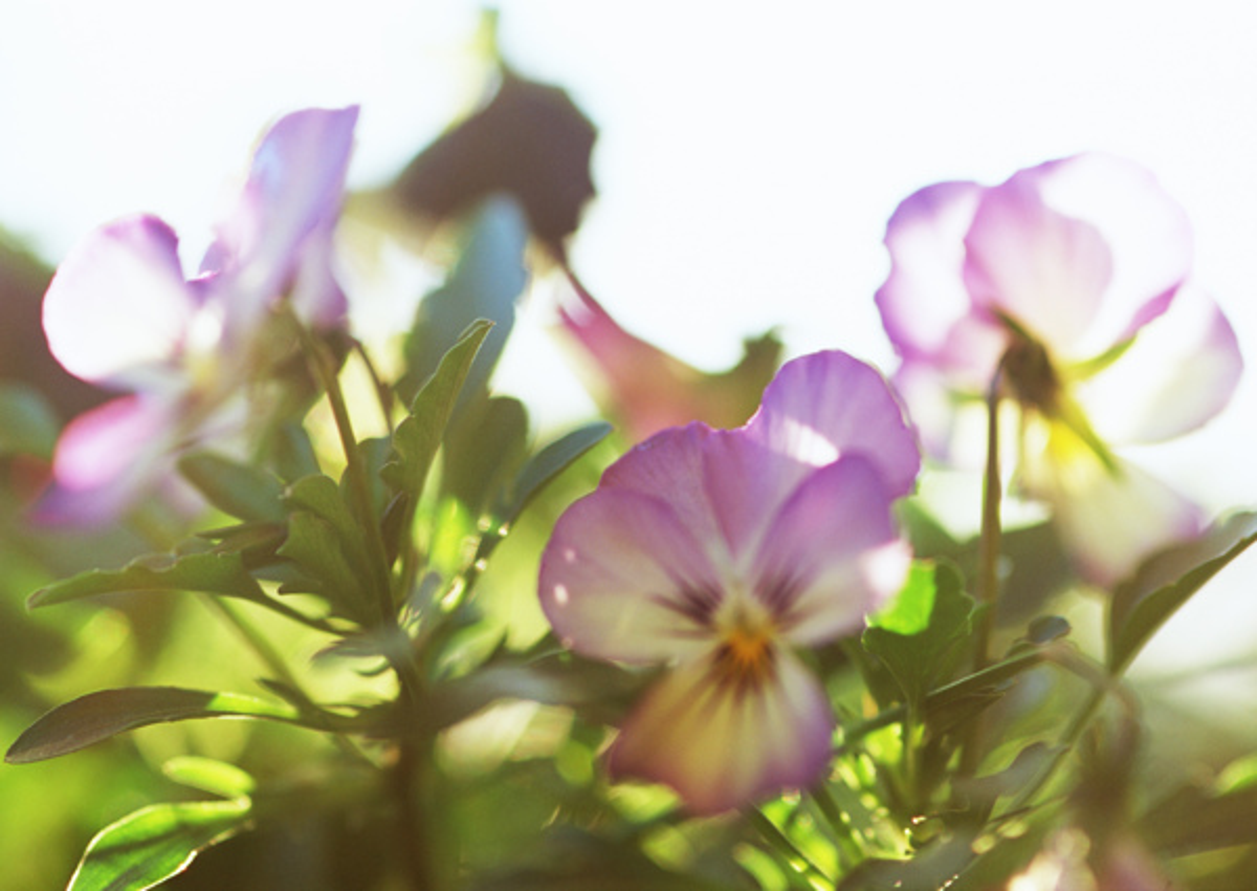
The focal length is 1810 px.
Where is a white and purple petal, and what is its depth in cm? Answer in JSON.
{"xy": [288, 219], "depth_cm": 15.6}
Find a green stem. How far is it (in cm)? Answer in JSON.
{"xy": [989, 529], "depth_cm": 16.2}
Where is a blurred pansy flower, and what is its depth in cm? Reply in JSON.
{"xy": [738, 575], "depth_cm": 14.7}
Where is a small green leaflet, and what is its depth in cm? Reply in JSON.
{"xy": [160, 579], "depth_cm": 15.1}
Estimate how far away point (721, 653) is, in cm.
14.9
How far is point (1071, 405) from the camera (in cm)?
17.8
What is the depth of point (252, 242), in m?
0.158
